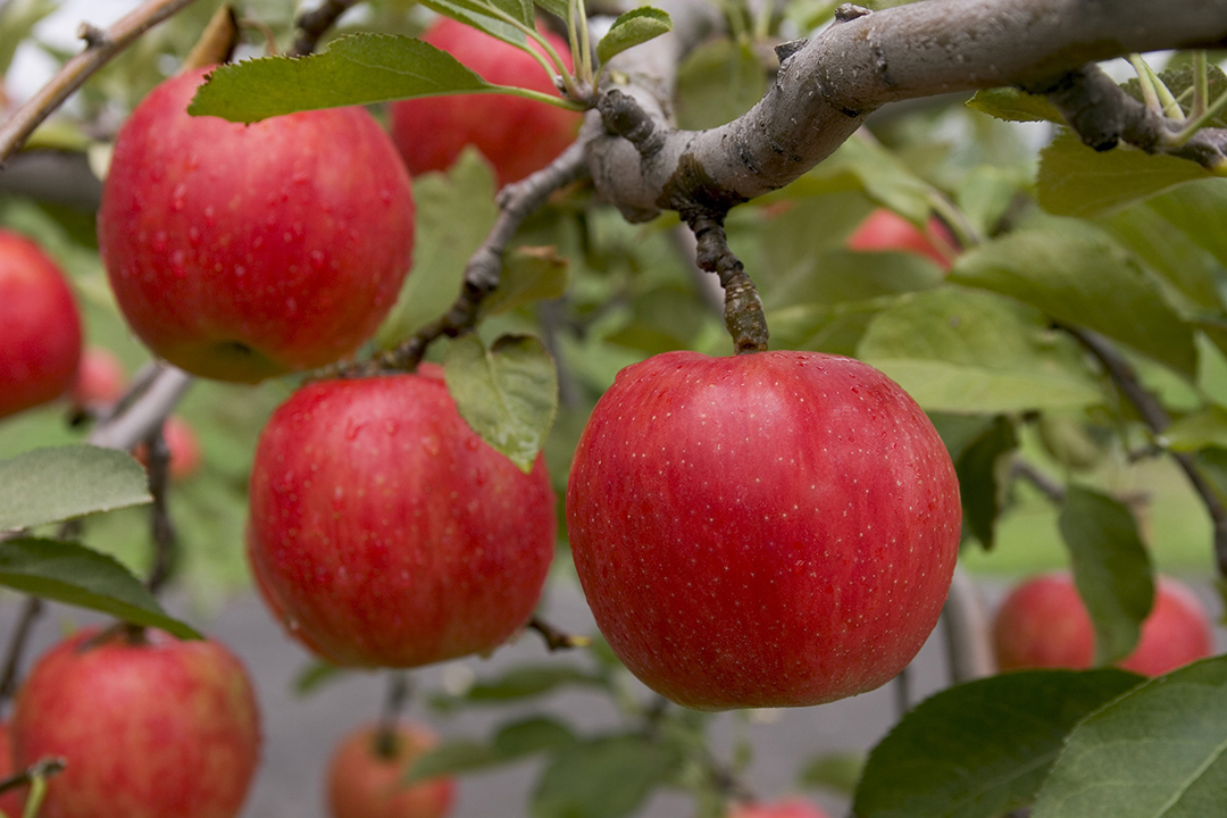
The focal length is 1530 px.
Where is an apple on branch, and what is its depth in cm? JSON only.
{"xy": [762, 525], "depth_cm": 31.8}
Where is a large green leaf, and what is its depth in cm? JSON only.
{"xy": [335, 78], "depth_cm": 34.0}
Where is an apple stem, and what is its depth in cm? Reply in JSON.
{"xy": [733, 284], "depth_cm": 33.8}
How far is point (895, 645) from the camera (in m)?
0.33
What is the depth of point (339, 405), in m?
0.42
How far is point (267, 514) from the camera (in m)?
0.42
